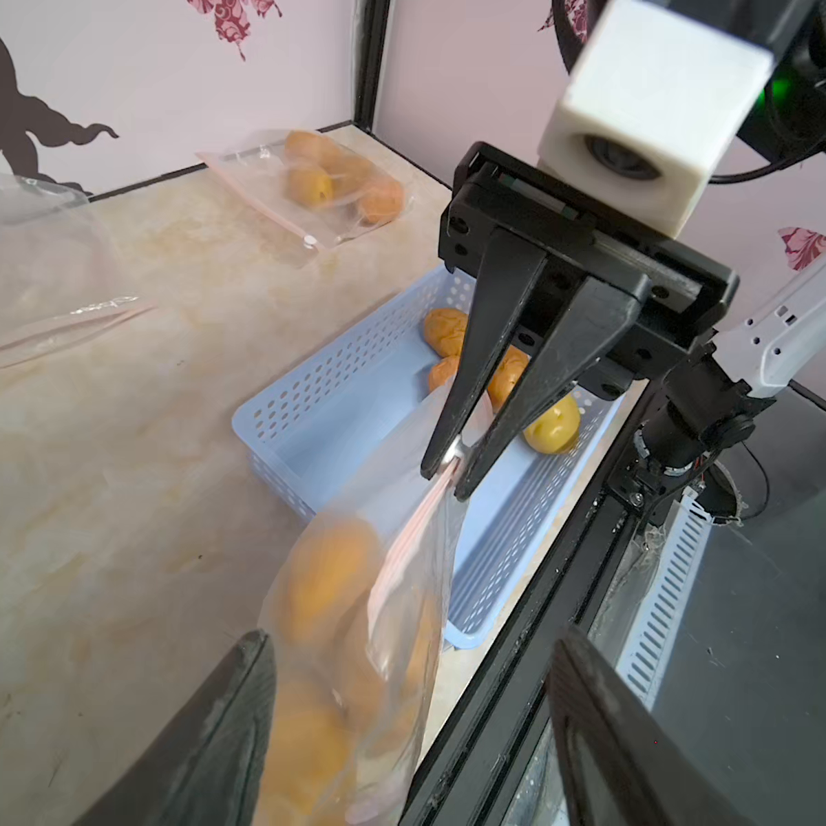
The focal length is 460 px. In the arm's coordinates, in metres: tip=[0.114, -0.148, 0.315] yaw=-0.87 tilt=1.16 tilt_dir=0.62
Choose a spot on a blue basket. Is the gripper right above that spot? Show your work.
Blue basket: pixel (314, 422)
Going straight down, the gripper lands at: (326, 759)
Gap right in the image ≈ -0.040 m
Gap up in the image ≈ 0.269 m
Image right, in the arm's axes = (cos(yaw), sin(yaw)) = (cos(-0.87), sin(-0.87)) = (0.645, -0.764)
Image up, in the arm's axes = (-sin(yaw), cos(yaw)) = (0.764, 0.645)
Move = gap right × image right + gap up × image up = -0.040 × (0.645, -0.764) + 0.269 × (0.764, 0.645) = (0.180, 0.204) m
New position = tip + move = (0.114, -0.148) + (0.180, 0.204) = (0.294, 0.056) m
Distance to move = √(0.180² + 0.204²) = 0.272 m
Lined up (within 0.02 m)? 0.272 ≥ 0.02, so no
